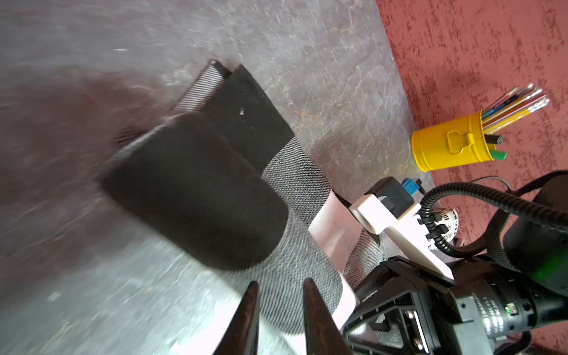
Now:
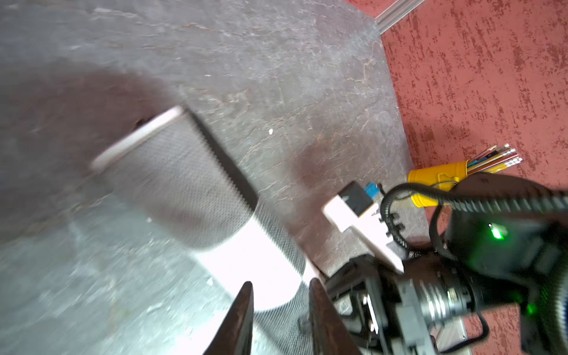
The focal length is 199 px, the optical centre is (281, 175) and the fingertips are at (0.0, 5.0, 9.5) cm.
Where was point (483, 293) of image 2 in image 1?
[548, 307]
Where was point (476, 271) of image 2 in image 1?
[547, 288]
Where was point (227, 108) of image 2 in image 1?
[162, 96]
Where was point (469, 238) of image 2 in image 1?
[541, 253]
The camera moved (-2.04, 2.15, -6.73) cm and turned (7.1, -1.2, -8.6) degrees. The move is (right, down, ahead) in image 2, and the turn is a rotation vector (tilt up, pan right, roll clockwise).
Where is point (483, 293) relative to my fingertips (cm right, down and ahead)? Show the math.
In image 1: (548, 307)
Lens distortion: small
With the camera's turn undone = (548, 307) rotated by (-7.1, 1.2, 8.6) degrees = (564, 397)
Shift in y = 397 − 293 = 104 px
Pixels from centre = 397 − 175 = 222 px
Depth = (focal length × move down − pixels from centre × move ahead) / shift = (199 × 2.15 − 222 × (-6.73)) / 104 = (427.85 − (-1494.06)) / 104 = 1921.91 / 104 = 18.5 cm
Right of the camera ≈ 18.8 cm
Down from the camera ≈ 10.3 cm
From the fingertips = (right, down, depth) − fingertips = (18.8, 10.3, 18.5) − (0.0, 5.0, 9.5) = (18.8, 5.3, 9.0) cm
Would closing now pinch that exact spot? no
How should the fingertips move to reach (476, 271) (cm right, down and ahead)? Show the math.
In image 1: (547, 288)
Lens distortion: small
With the camera's turn undone = (547, 288) rotated by (-7.1, 1.2, 8.6) degrees = (562, 373)
Shift in y = 373 − 271 = 102 px
Pixels from centre = 373 − 175 = 198 px
Depth = (focal length × move down − pixels from centre × move ahead) / shift = (199 × 2.15 − 198 × (-6.73)) / 102 = (427.85 − (-1332.54)) / 102 = 1760.39 / 102 = 17.3 cm
Right of the camera ≈ 16.9 cm
Down from the camera ≈ 7.8 cm
From the fingertips = (right, down, depth) − fingertips = (16.9, 7.8, 17.3) − (0.0, 5.0, 9.5) = (16.9, 2.8, 7.8) cm
Would closing now pinch that exact spot? no
